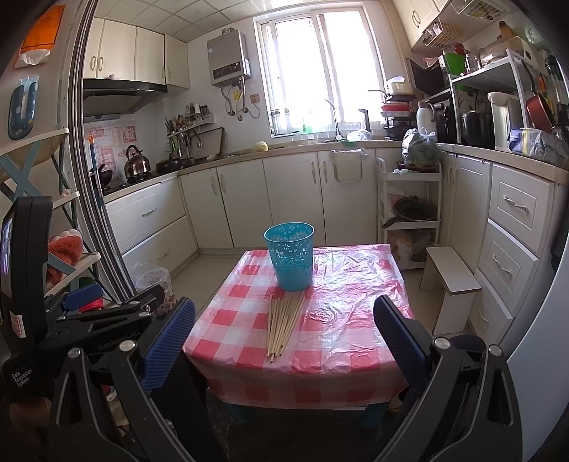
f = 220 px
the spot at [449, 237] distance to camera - 96cm.
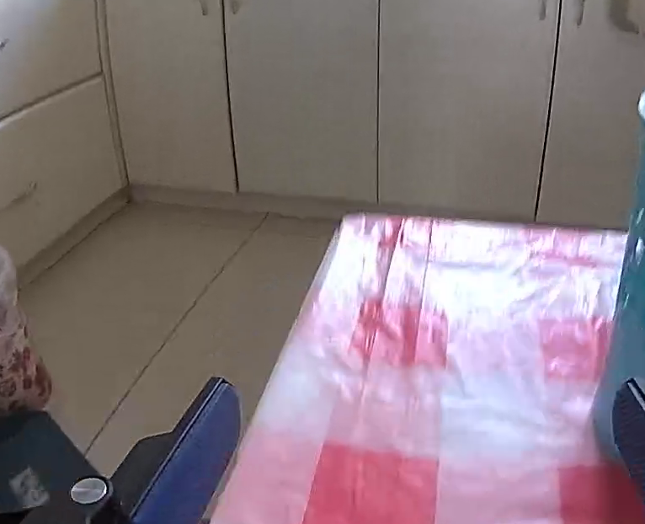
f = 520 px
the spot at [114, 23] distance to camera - 118cm.
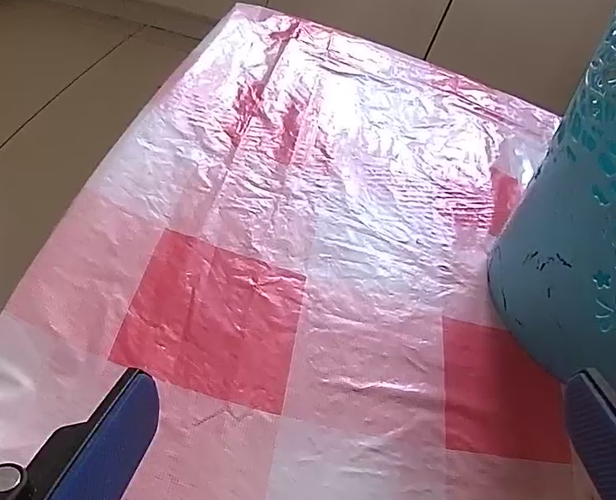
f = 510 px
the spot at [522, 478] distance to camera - 15cm.
